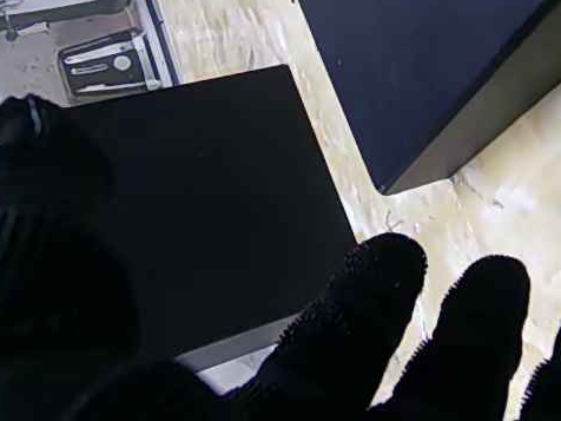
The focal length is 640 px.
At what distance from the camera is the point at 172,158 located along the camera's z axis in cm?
35.9

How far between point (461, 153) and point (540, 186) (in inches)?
1.19

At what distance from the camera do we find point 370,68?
0.21m

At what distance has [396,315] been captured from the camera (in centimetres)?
13.7

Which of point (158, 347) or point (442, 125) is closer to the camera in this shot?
point (442, 125)

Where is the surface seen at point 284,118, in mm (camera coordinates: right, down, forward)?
(3, -55, 379)

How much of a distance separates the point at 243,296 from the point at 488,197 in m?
0.15

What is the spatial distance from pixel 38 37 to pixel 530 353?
77.1 centimetres

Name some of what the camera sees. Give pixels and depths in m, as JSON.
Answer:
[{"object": "box", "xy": [215, 199], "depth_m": 0.356}]

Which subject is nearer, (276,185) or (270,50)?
(276,185)

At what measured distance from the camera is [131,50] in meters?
0.86

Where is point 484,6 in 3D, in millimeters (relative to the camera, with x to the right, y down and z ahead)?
(49, -49, 147)

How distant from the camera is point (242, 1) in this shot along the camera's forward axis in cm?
44.5

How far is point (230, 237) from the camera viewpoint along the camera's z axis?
351mm

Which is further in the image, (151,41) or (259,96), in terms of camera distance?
(151,41)

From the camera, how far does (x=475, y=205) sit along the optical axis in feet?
0.77

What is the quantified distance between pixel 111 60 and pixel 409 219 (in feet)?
2.14

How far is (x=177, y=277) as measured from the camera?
338 millimetres
